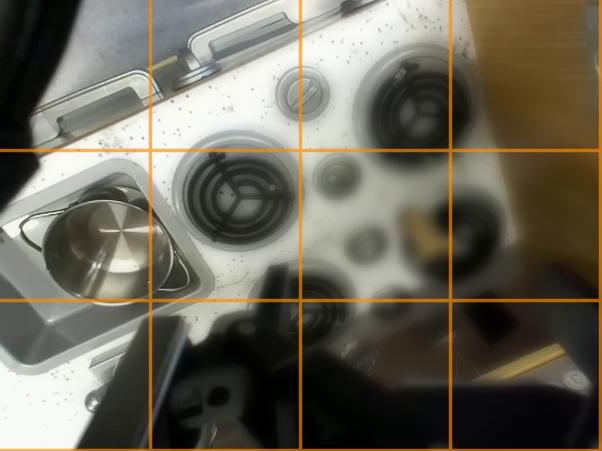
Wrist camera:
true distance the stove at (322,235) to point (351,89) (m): 0.167
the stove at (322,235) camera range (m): 0.529
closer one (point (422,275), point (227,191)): point (227,191)
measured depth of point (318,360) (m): 0.093
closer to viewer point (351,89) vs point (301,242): point (351,89)
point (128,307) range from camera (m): 0.556
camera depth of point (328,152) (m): 0.487
